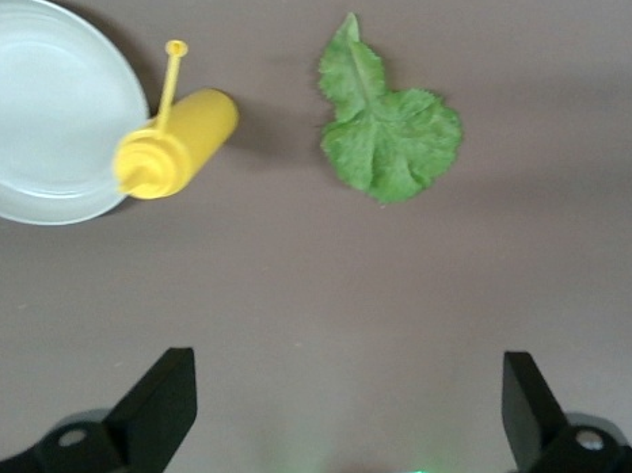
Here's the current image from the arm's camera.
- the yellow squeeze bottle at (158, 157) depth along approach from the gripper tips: 16cm
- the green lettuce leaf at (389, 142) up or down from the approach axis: up
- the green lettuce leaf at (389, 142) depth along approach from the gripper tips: 32cm
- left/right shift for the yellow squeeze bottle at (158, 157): 13cm left
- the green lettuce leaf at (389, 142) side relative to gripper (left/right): right
